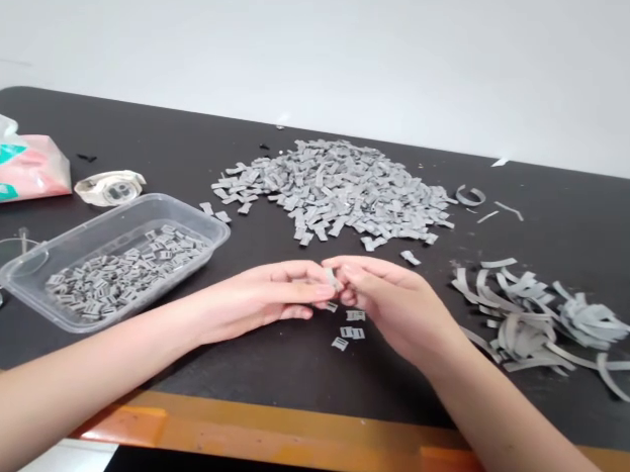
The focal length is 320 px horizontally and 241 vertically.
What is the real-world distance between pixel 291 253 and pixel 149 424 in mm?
242

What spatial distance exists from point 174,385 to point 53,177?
1.109 ft

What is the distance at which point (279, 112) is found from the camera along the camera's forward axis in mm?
579

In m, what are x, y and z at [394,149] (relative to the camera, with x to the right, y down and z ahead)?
(0.139, -0.204, 0.581)

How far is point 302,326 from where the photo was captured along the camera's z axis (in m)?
0.313

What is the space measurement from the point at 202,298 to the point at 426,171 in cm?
46.5

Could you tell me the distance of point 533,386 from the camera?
320 millimetres

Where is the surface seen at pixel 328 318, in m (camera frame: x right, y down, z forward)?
(0.013, 0.111, 0.320)

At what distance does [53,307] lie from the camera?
0.236m

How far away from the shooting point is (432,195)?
49.0 centimetres

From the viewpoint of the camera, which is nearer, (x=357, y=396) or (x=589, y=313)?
(x=357, y=396)

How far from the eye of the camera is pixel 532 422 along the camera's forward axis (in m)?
0.224

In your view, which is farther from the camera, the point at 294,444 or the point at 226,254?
the point at 226,254

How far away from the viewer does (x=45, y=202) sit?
36.8 centimetres

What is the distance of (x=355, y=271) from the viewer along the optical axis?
271 mm

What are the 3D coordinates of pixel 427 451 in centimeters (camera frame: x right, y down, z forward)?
(8.9, 22.9, 25.8)

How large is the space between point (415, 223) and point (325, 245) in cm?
13.7

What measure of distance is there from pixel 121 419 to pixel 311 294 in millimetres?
195

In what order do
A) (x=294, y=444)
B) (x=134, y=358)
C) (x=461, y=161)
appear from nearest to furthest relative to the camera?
(x=134, y=358) → (x=294, y=444) → (x=461, y=161)

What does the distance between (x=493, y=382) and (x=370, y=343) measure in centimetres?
11.0

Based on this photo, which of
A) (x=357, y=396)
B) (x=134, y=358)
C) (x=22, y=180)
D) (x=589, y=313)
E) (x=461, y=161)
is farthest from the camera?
(x=461, y=161)

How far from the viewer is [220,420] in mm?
243
